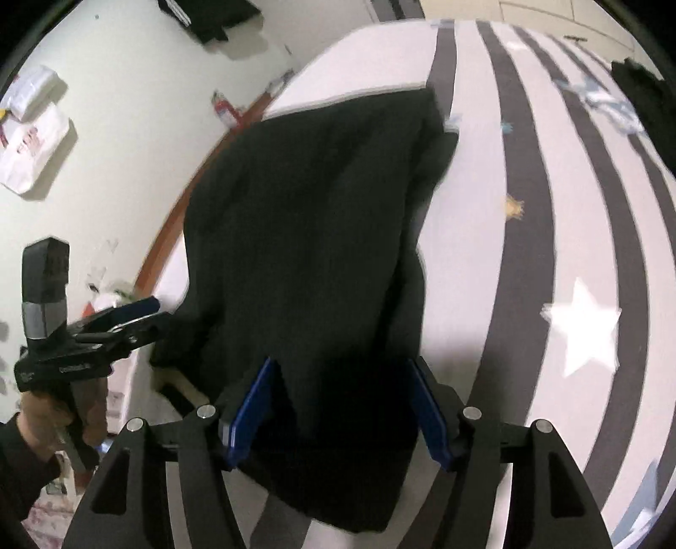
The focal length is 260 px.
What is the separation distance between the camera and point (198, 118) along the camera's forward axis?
127.9cm

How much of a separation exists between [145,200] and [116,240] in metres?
0.30

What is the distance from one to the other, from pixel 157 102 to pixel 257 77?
3.019 feet

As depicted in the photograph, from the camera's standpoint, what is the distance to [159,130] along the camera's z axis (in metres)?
1.07

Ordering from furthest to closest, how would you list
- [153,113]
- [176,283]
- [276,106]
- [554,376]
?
[153,113] > [276,106] > [176,283] > [554,376]

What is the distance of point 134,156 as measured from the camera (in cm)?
100.0

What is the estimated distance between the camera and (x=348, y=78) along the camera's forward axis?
13.78 inches

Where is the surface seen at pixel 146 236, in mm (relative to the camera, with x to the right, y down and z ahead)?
(-1146, -332, 1242)

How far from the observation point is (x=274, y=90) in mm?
1614

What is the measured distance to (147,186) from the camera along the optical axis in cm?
115.2

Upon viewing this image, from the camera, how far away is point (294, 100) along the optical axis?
38.6 cm

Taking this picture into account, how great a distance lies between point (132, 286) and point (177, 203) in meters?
0.59

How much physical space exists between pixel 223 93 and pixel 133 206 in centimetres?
102.7

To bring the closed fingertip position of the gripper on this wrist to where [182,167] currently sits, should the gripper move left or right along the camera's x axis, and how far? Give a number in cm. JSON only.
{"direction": "left", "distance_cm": 99.1}

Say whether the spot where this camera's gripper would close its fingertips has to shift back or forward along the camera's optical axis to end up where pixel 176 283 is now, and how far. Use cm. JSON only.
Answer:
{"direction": "forward", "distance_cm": 16.2}

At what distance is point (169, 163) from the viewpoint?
4.020ft

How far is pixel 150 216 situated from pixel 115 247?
0.29m

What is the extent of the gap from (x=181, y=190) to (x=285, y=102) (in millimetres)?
1354

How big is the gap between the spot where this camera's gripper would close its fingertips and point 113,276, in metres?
1.60

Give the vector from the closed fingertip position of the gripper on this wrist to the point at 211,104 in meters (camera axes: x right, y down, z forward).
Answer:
(-0.873, -1.342, 1.177)

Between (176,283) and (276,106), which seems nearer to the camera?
(176,283)

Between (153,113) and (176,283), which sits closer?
(176,283)

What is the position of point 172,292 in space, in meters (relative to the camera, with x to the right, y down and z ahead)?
(-0.211, 0.000, 0.288)

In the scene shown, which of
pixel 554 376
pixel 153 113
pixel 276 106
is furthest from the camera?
pixel 153 113

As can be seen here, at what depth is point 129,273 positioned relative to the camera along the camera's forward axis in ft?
3.88

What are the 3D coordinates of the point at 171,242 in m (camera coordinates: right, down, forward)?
(-0.957, -0.287, 1.271)
